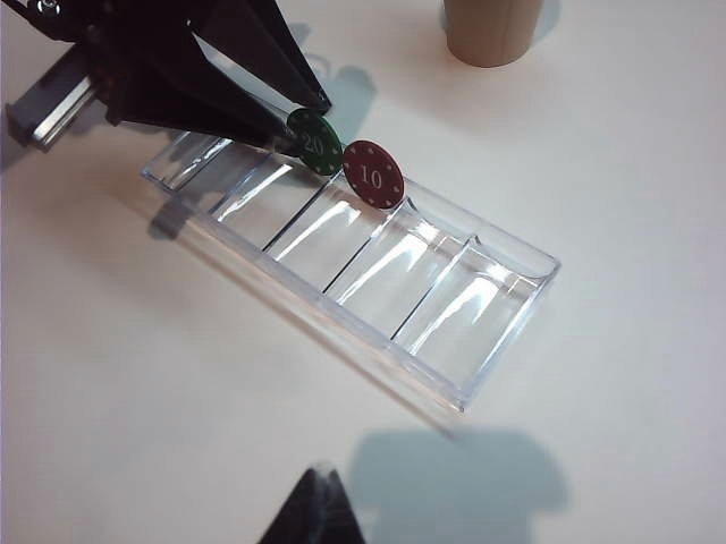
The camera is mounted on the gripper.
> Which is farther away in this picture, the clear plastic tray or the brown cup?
The brown cup
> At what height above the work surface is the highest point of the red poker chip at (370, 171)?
Approximately 1.5 inches
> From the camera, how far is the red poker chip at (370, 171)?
Approximately 10.2 inches
